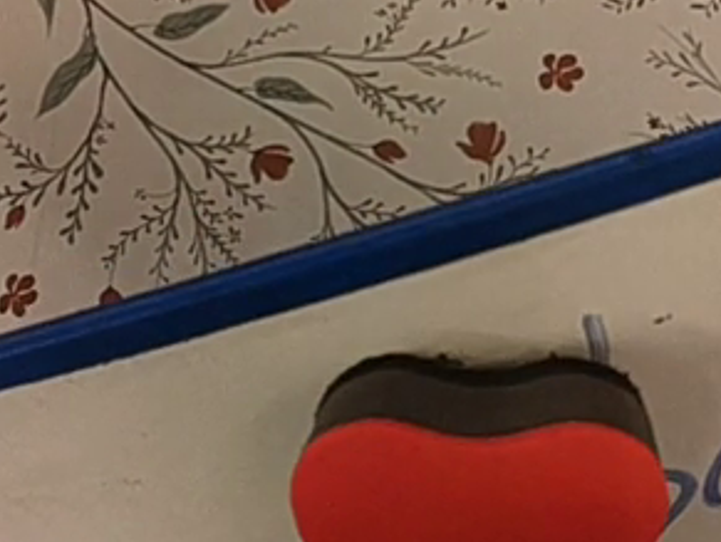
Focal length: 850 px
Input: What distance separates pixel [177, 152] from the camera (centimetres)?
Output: I'd estimate 30.2 centimetres.
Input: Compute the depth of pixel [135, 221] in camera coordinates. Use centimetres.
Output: It's 29.5 centimetres away.
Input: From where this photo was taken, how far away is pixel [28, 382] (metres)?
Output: 0.094 metres, roughly.
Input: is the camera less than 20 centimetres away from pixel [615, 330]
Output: Yes.
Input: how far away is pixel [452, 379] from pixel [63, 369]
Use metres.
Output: I'd say 0.044 metres.
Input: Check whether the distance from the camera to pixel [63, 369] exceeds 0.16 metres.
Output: No.
